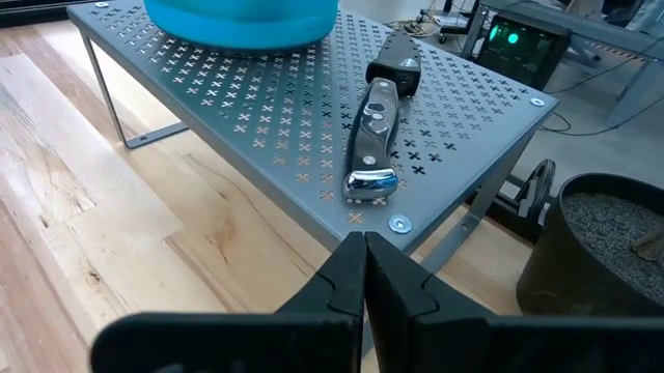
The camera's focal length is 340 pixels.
camera to pixel (363,154) distance pls
roughly 148 millimetres

the depth at pixel (17,284)?
roughly 238 millimetres

So how far away from us is pixel (580,273) in this picture?
roughly 202 millimetres

